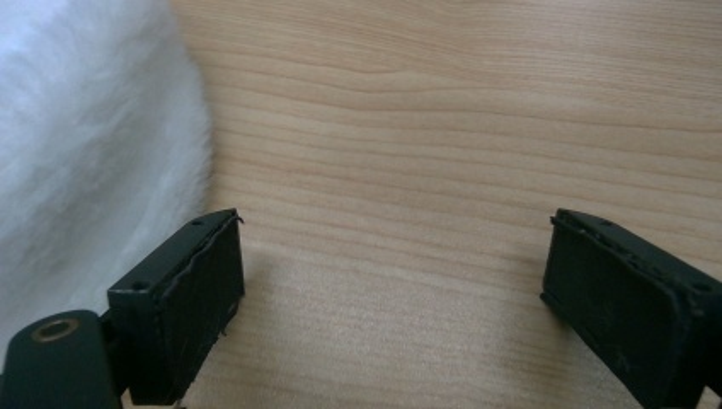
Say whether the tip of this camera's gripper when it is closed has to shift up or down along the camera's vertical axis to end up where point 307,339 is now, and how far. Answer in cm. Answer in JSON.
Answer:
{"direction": "down", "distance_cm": 2.9}

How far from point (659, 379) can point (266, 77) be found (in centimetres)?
13.9

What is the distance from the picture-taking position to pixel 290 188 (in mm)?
118

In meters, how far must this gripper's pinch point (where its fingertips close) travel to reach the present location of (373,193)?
0.012

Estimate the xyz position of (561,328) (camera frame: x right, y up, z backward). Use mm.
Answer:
(54, -33, -99)

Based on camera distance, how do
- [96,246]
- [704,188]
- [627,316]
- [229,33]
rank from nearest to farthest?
1. [627,316]
2. [96,246]
3. [704,188]
4. [229,33]

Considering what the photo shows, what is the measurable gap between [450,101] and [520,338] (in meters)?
0.082

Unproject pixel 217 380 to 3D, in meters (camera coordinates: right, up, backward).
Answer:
(-0.036, -0.045, -0.093)

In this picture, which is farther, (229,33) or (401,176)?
(229,33)

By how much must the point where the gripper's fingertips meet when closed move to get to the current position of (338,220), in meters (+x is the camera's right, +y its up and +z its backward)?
(-0.016, 0.002, 0.000)

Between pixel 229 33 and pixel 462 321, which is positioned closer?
pixel 462 321

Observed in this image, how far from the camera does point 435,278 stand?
10.4 cm

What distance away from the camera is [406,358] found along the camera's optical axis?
0.310 ft

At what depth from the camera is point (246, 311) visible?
10.2 cm

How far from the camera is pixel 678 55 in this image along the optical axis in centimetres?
14.4

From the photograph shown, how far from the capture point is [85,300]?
0.089m

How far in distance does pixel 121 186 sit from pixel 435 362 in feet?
0.341

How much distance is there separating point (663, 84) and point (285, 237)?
149 mm

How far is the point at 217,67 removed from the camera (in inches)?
5.61

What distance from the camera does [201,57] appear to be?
0.476 ft

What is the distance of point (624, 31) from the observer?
0.497 feet

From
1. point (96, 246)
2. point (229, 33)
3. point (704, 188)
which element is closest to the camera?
point (96, 246)

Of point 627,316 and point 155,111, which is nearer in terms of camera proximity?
point 627,316

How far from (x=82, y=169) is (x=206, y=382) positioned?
0.071m

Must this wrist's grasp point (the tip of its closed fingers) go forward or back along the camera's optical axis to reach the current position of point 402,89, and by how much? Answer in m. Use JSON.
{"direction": "forward", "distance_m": 0.024}

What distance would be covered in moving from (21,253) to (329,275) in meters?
0.074

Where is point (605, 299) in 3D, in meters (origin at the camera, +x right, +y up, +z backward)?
(0.047, -0.018, -0.070)
